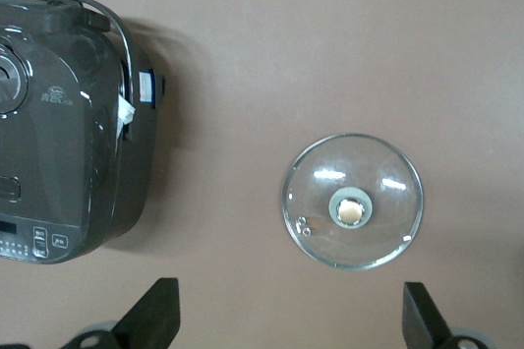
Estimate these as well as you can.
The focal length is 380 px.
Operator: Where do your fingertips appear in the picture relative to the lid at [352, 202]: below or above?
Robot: below
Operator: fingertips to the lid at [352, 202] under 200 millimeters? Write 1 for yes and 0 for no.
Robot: 0
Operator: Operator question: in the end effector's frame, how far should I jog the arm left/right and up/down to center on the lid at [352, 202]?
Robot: 68 millimeters to the right, 46 millimeters down
